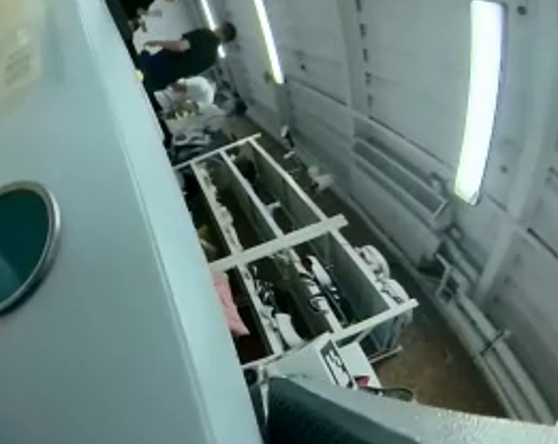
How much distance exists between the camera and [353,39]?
9.845ft

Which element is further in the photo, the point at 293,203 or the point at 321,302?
the point at 293,203

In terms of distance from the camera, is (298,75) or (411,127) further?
(298,75)

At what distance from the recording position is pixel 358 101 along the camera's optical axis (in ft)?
11.04

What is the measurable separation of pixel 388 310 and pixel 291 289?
77.0cm

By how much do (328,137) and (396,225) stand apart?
1.56 meters

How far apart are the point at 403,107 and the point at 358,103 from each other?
48.9cm

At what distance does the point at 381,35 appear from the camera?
111.38 inches

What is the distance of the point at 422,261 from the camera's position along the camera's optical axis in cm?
310.9

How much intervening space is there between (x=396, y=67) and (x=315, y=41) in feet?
4.21

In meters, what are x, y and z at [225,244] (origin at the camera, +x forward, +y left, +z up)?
(2.941, 0.468, -0.205)

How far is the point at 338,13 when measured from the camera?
9.249 ft

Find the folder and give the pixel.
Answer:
(86,378)

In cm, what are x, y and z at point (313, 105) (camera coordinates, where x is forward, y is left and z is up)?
(431.9, -49.9, 149.2)

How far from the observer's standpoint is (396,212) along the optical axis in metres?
3.24

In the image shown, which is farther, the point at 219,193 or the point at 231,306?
the point at 219,193

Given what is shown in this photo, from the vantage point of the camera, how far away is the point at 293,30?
13.060 ft

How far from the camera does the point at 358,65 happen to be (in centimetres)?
315.5
